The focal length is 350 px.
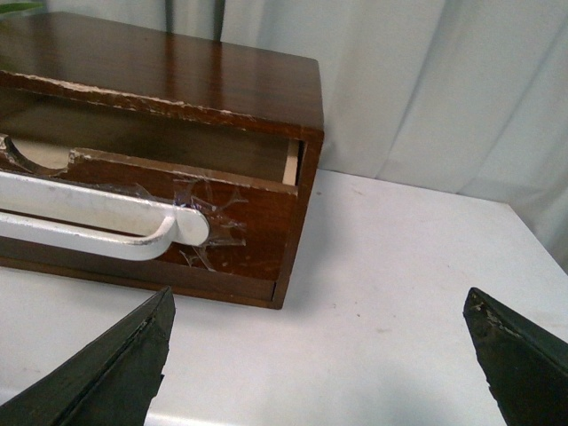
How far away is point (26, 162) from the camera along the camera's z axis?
226 mm

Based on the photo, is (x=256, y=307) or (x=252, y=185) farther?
(x=256, y=307)

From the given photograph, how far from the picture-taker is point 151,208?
0.23 meters

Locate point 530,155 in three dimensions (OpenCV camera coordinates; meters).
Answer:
(0.424, -0.106, 0.603)

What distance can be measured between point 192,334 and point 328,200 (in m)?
0.34

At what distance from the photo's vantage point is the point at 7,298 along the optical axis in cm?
35.0

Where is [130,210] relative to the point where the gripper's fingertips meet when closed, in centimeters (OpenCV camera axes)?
(-10.7, -2.7, 12.7)

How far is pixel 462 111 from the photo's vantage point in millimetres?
561

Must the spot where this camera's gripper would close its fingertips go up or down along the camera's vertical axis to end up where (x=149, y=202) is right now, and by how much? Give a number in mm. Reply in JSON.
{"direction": "up", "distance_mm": 32}

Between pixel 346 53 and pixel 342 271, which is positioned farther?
pixel 346 53

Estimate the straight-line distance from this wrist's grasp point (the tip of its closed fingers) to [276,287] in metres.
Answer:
0.27

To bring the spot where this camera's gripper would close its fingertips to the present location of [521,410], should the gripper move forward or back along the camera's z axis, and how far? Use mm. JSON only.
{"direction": "back", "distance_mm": 20}

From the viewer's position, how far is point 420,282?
0.47 metres

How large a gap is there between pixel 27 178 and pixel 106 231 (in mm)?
56

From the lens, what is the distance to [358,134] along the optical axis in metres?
0.61

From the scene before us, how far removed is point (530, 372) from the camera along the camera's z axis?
77 millimetres

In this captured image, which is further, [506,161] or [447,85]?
[506,161]

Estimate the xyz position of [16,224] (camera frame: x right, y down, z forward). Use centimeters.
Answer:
(-15.6, 0.4, 20.4)

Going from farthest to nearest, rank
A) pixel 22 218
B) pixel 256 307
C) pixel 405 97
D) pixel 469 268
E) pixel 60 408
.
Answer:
pixel 405 97 → pixel 469 268 → pixel 256 307 → pixel 22 218 → pixel 60 408

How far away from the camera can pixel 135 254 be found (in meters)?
0.21

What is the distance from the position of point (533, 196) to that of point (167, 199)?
691 millimetres

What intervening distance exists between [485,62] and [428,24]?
10.7cm

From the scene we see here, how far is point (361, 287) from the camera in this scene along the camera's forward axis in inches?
17.48

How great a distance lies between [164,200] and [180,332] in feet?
0.58

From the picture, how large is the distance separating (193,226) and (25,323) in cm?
23.1

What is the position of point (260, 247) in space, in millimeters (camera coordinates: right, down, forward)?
(-17, 21, 246)

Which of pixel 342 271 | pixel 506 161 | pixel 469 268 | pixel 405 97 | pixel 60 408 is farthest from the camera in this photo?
pixel 506 161
